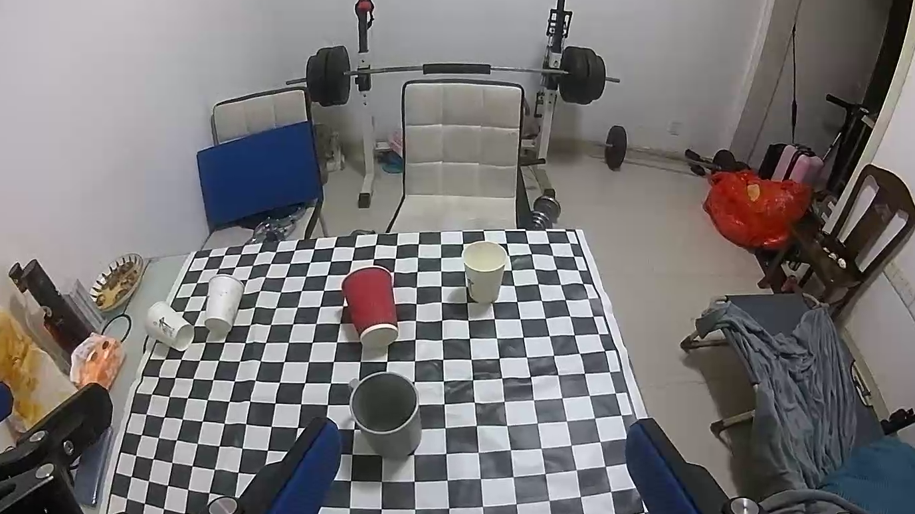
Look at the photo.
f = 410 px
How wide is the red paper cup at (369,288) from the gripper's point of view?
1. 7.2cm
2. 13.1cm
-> 1
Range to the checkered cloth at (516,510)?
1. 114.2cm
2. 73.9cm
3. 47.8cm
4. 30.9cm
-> 3
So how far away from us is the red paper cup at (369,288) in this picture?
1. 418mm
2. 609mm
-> 2
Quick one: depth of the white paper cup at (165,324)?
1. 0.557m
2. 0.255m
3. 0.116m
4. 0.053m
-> 1
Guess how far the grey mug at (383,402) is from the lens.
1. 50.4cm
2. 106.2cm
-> 1
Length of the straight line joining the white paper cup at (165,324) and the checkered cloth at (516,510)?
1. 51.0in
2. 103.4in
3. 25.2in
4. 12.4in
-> 3
